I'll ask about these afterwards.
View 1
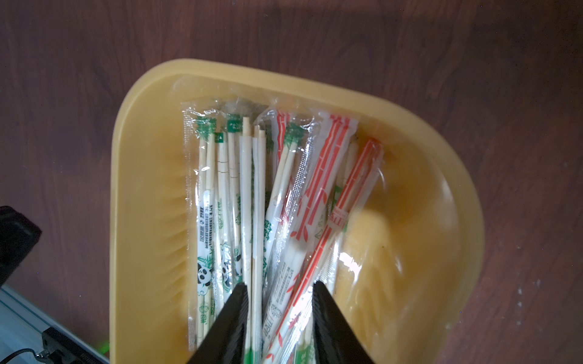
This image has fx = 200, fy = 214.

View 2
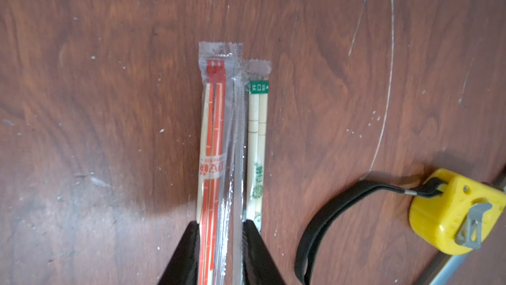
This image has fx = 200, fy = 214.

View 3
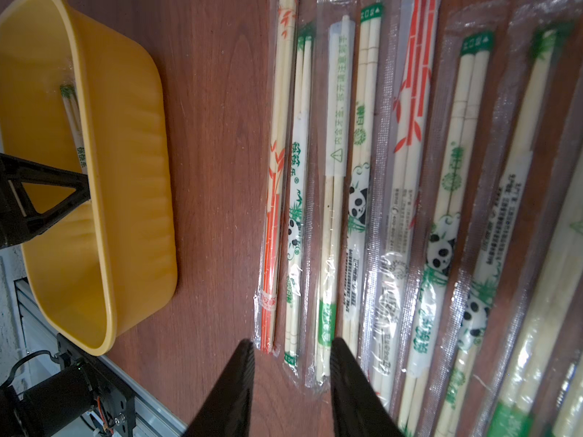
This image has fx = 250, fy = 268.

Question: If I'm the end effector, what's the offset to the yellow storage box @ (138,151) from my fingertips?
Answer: 4.6 inches to the left; 1.9 inches up; 4.5 inches forward.

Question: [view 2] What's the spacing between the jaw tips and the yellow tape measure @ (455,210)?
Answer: Around 6.4 inches.

